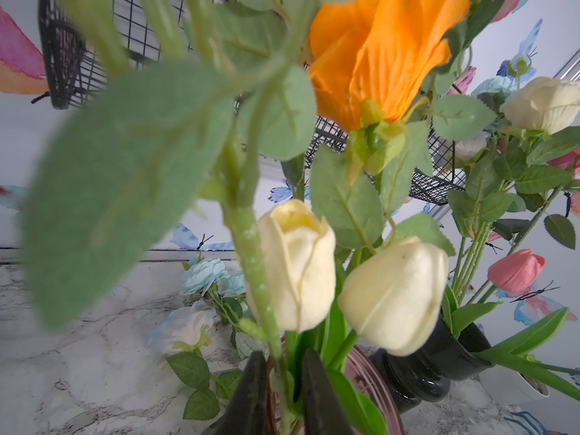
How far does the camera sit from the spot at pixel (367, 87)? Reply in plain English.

The spot at pixel (367, 87) appears at a camera distance of 0.110 m.

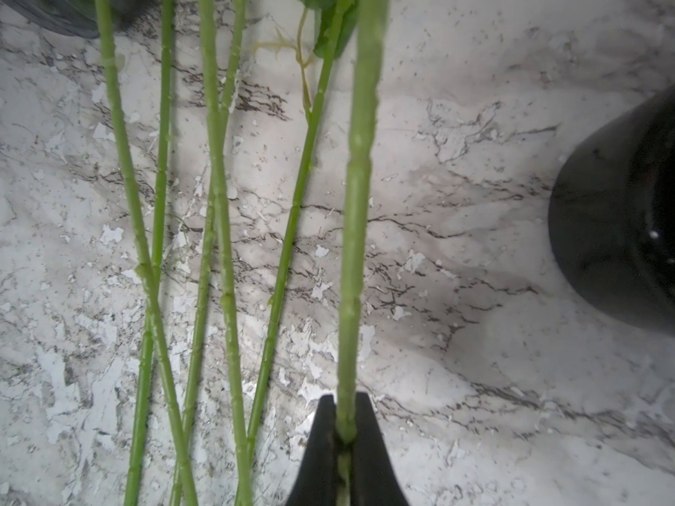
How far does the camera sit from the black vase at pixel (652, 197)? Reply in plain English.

The black vase at pixel (652, 197) appears at a camera distance of 0.086 m.

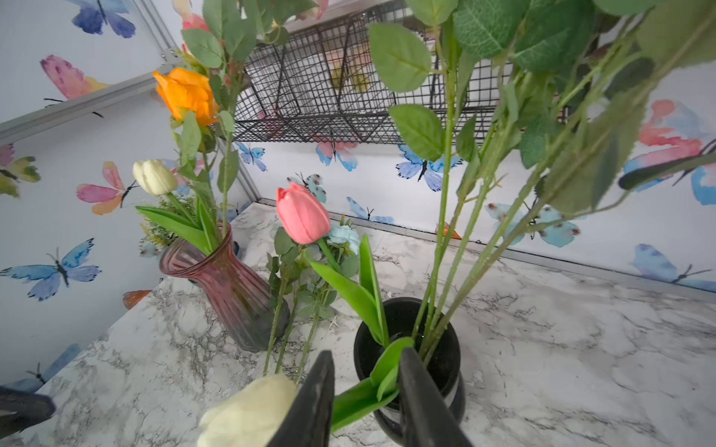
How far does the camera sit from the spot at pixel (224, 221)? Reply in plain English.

The spot at pixel (224, 221) appears at a camera distance of 0.347 m.

